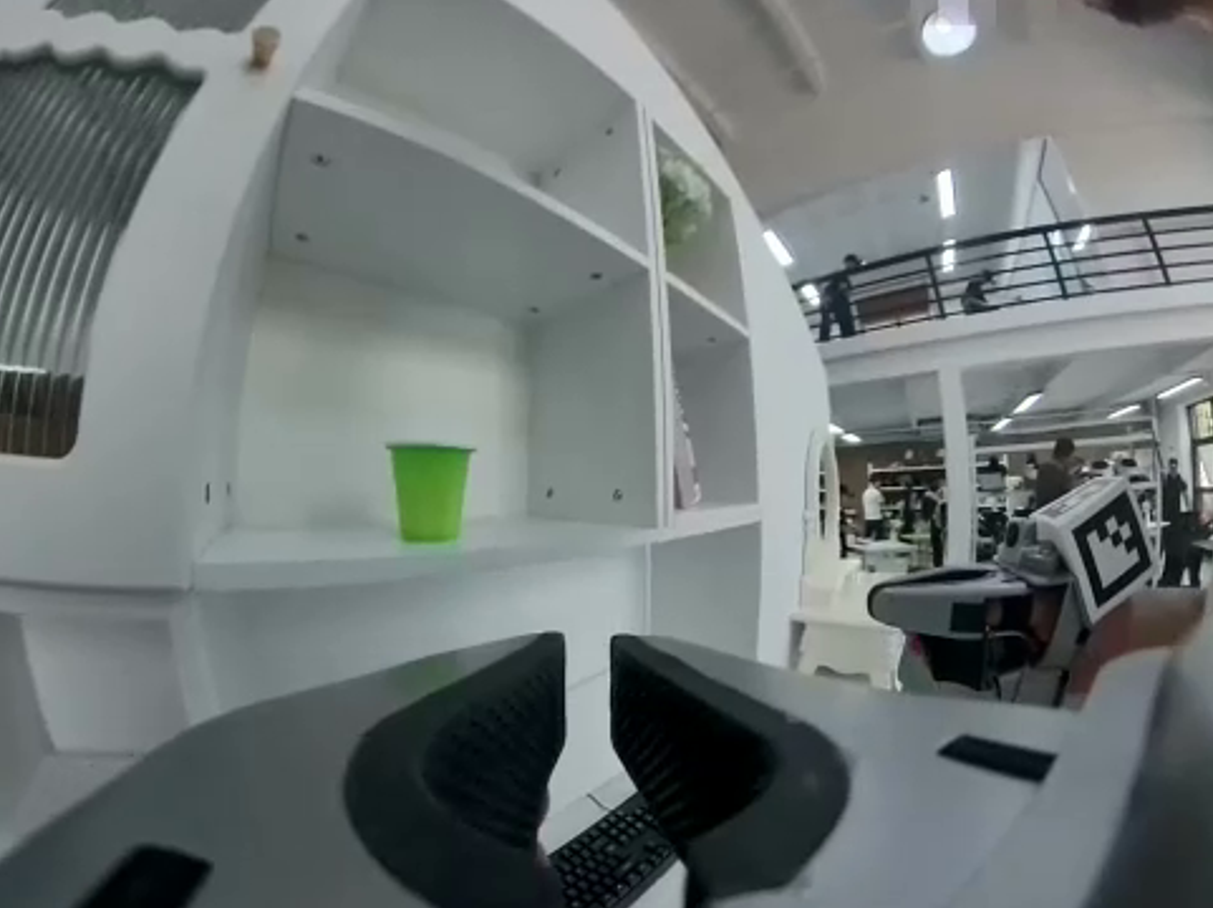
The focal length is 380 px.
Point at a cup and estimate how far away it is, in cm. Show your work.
Pixel: (432, 490)
Edge pixels: (394, 494), (465, 494)
Size in the image = 465 − 394 = 71 px
Actual size ≈ 5.5 cm
Depth = focal length × actual size / size in the image = 380 × 5.5 / 71 = 29.4 cm
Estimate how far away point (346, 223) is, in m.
0.309
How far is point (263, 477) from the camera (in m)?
0.337
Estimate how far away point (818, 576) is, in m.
1.549
